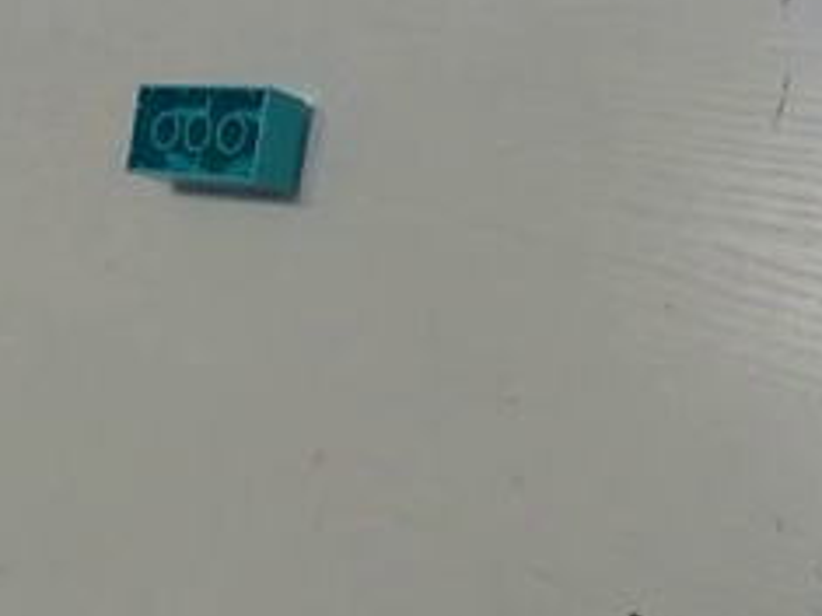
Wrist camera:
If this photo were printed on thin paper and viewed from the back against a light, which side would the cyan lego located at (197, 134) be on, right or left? right
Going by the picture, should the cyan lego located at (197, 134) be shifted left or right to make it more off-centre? left
